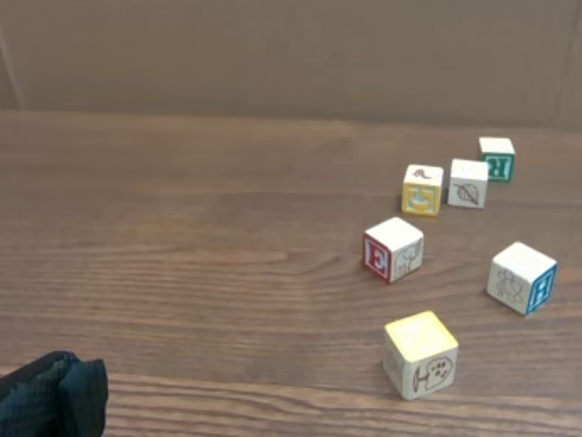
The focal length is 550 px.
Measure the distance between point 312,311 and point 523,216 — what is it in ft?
0.658

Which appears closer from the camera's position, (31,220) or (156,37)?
(31,220)

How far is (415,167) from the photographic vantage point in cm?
44.6

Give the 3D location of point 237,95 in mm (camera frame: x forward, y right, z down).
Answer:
(644, -61, -144)

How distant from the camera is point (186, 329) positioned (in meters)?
0.350

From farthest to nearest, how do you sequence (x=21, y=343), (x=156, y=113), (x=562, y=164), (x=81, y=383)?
(x=156, y=113) → (x=562, y=164) → (x=21, y=343) → (x=81, y=383)

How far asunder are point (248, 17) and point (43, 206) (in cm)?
28.4

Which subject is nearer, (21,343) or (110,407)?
(110,407)

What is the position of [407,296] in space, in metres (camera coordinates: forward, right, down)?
(0.360, 0.078, 0.051)

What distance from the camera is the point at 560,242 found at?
0.399 m

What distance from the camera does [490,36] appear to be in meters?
0.544

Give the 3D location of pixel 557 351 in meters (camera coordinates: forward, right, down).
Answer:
(0.309, 0.157, 0.079)

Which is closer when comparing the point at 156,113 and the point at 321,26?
the point at 321,26

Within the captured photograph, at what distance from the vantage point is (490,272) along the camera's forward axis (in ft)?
1.135

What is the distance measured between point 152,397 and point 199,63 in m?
0.428

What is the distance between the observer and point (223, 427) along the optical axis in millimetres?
287

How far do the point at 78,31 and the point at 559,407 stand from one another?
621 millimetres

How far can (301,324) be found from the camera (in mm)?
346

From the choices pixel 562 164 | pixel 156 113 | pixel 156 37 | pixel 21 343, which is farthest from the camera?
pixel 156 113

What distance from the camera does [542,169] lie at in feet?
1.626

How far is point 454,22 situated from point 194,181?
1.012 feet

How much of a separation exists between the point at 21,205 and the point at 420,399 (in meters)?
0.373

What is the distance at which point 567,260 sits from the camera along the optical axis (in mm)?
379
